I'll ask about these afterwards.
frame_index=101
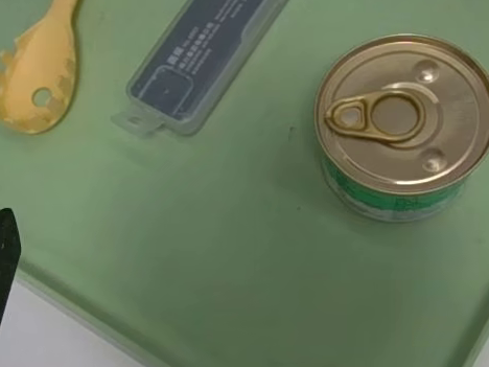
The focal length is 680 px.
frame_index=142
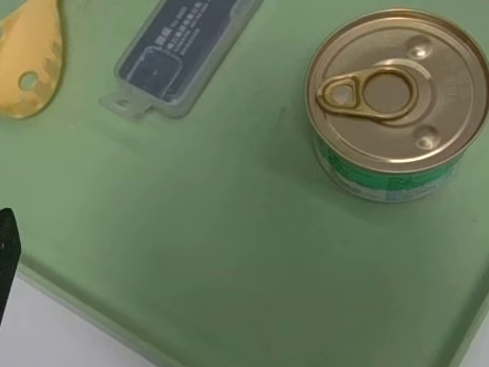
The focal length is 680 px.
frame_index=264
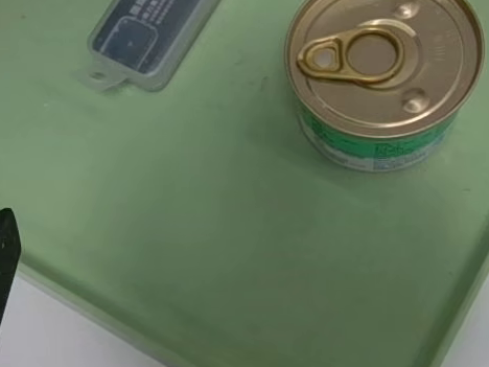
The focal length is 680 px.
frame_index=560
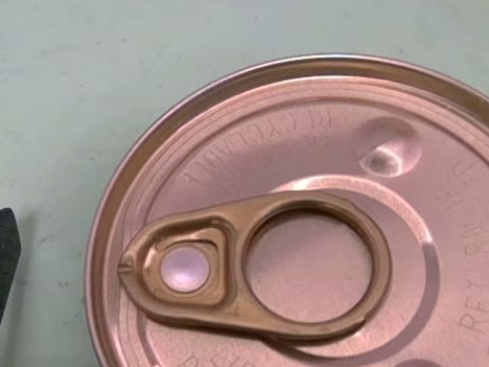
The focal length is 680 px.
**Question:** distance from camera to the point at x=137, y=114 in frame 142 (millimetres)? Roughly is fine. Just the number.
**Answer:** 302

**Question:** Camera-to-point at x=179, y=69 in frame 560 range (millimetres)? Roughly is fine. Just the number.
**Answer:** 152

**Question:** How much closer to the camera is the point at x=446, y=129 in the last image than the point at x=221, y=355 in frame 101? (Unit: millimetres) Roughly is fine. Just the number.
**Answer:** 167

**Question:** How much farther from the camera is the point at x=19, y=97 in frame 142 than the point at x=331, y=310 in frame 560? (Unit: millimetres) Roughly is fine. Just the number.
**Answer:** 213

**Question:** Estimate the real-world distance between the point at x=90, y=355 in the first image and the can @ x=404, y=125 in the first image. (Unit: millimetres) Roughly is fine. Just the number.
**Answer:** 154

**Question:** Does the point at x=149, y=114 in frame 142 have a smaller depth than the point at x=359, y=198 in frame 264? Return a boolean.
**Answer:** false

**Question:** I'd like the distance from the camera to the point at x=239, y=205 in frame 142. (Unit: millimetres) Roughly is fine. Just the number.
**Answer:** 281

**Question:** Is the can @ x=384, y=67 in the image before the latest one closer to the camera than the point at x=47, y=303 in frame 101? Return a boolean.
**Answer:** true

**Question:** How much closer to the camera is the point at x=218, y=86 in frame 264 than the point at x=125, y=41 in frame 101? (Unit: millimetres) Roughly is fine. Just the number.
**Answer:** 43

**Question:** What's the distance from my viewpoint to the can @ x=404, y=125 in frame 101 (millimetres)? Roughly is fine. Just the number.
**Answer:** 258

